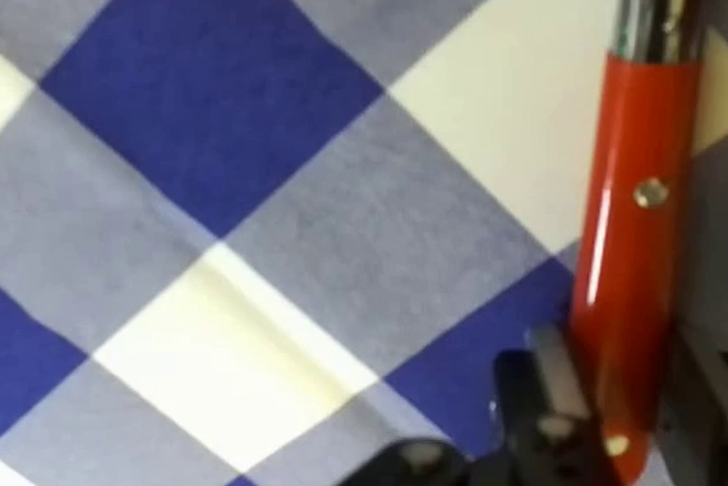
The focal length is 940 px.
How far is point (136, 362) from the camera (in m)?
0.192
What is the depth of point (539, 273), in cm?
16.9
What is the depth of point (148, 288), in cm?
18.1
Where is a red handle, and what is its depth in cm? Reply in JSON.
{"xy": [648, 97], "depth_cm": 13.8}
